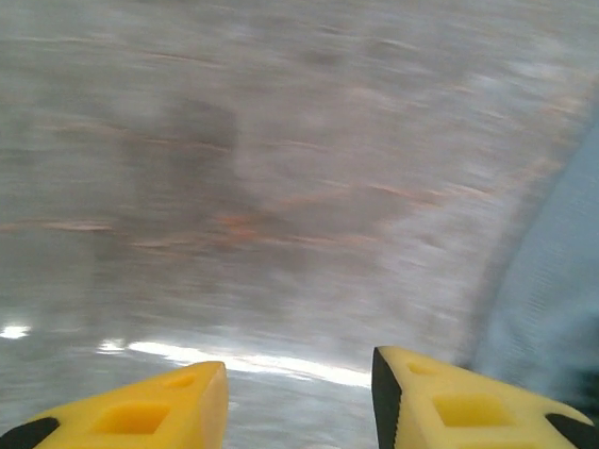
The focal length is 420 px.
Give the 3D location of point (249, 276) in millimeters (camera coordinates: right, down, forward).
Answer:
(-15, 16, 129)

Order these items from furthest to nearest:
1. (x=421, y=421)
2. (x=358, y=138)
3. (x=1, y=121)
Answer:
(x=358, y=138) > (x=1, y=121) > (x=421, y=421)

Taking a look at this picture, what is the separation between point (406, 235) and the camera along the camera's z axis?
0.14 metres

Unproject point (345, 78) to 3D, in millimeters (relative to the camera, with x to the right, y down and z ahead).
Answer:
(14, -44, 126)

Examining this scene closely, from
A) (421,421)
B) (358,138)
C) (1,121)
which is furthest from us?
(358,138)

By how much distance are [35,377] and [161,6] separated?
10.8 centimetres

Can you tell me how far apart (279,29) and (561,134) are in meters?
0.11

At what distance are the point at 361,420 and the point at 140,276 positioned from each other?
0.300 ft

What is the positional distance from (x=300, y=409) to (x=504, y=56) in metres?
0.14

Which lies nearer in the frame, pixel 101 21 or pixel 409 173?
pixel 101 21

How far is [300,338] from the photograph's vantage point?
13.7 centimetres

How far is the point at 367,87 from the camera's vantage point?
0.420ft

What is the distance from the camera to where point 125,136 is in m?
0.11

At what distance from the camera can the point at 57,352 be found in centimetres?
11.8

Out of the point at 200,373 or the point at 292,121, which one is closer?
the point at 200,373

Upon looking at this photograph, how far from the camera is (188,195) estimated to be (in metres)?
0.12

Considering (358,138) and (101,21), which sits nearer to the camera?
(101,21)

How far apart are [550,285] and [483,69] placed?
86mm

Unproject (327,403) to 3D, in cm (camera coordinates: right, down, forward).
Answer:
(0.9, 6.1, 14.4)

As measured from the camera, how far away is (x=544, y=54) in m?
0.14

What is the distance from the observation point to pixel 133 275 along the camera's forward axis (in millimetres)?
120

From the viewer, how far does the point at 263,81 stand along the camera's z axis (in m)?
0.12

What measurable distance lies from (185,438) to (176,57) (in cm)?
9.3
